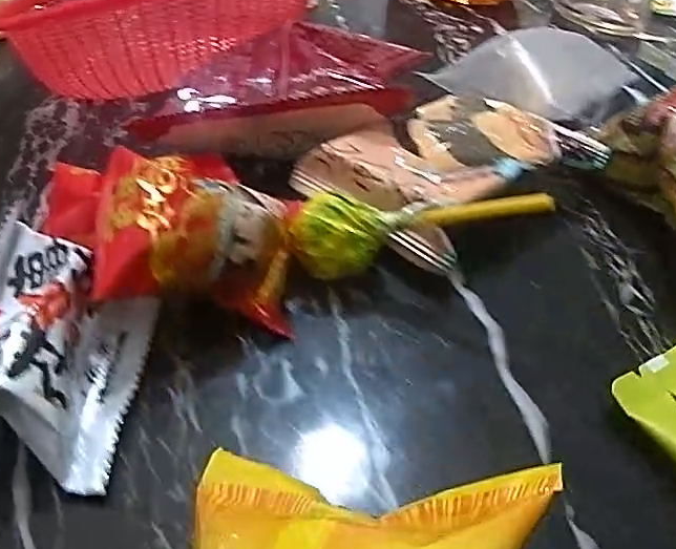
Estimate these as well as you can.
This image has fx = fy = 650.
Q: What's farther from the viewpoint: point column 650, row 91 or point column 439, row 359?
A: point column 650, row 91
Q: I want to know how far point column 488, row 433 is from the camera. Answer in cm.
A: 15.8
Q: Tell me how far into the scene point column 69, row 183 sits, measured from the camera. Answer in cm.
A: 20.2
